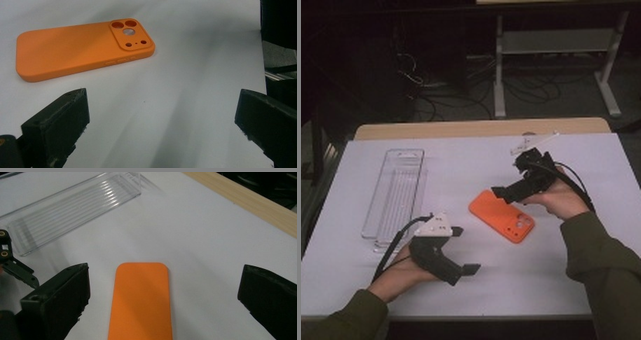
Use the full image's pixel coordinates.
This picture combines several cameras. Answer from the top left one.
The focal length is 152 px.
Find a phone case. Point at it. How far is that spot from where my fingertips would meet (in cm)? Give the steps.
Where the fingertips would meet: pixel (162, 92), depth ≈ 11.2 cm
Phone case: pixel (76, 49), depth ≈ 17.3 cm
Forward = object depth − fingertip depth = 17.3 − 11.2 = 6.1 cm
Right of the fingertips ≈ -9.2 cm
Down from the fingertips ≈ -4.6 cm
Total distance = √(forward² + right² + down²) = √(6.1² + (-9.2)² + (-4.6)²) = 12.0 cm
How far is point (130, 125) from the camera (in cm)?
14.1
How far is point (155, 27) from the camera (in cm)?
24.5
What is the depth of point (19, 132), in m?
0.12
